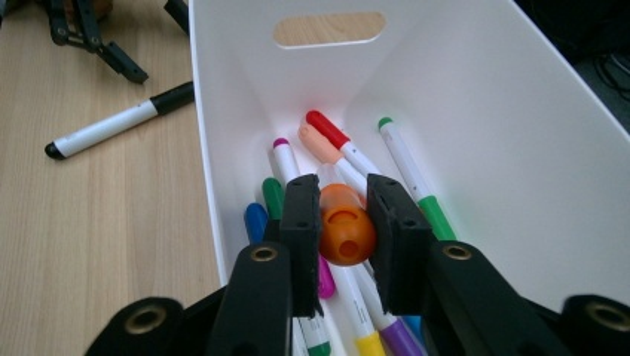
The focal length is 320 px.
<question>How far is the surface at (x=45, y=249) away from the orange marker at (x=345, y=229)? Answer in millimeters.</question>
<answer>Straight line: 253 mm.</answer>
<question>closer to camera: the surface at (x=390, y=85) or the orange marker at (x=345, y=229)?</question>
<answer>It's the orange marker at (x=345, y=229).</answer>
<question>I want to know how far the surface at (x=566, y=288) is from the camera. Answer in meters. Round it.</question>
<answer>Approximately 0.19 m.</answer>
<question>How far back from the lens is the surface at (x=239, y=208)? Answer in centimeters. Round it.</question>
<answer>Around 25 cm.</answer>
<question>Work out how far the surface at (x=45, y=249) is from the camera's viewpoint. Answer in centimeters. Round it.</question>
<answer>Somewhere near 23 cm.</answer>
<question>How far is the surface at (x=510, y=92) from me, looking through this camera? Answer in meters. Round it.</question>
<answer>It's about 0.20 m away.</answer>
